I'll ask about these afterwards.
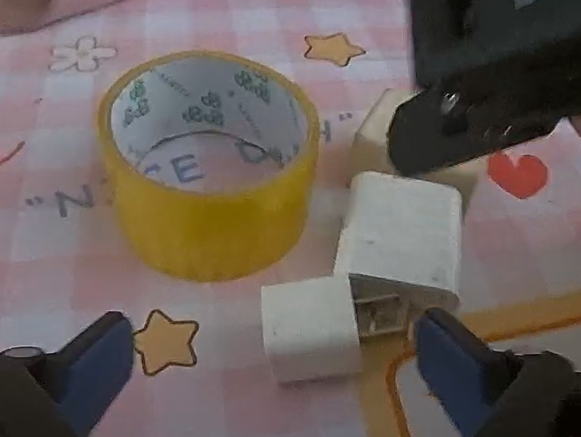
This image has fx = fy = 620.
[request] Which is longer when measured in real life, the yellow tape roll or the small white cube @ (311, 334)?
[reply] yellow tape roll
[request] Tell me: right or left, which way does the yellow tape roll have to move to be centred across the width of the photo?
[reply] right
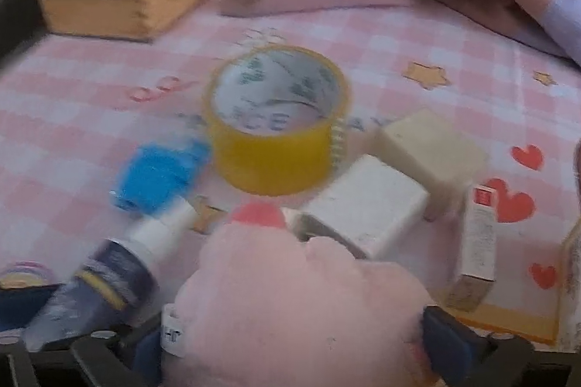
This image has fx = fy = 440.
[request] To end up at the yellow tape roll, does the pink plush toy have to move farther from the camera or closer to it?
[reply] farther
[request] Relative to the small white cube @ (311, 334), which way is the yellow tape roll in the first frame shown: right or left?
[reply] left
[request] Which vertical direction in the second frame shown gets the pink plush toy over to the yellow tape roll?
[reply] up
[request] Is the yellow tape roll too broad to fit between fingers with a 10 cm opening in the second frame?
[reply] no
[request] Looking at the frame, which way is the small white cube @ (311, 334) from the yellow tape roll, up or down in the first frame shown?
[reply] down
